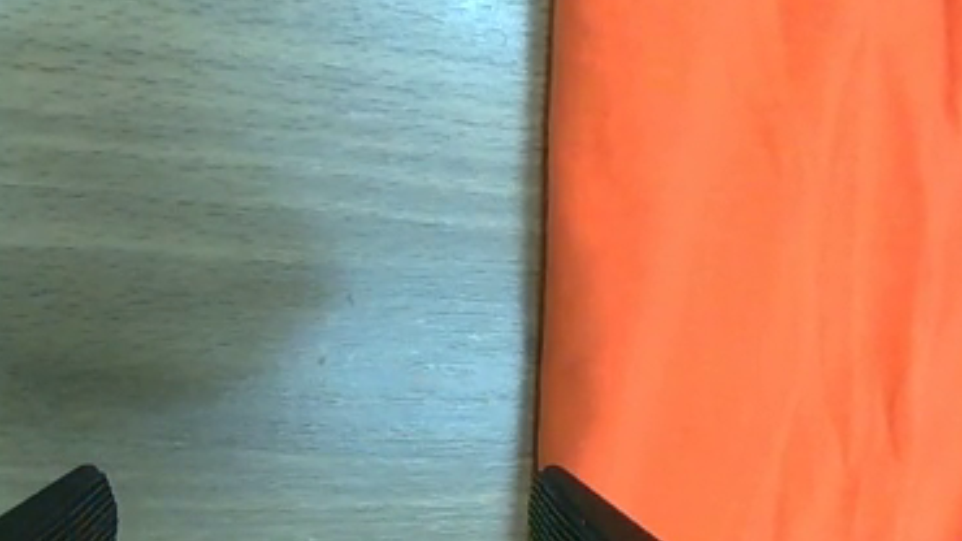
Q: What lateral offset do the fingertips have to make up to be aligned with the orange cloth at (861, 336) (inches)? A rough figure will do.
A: I'd say 5 inches to the right.
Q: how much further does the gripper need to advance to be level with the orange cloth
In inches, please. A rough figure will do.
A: The orange cloth: 3 inches.
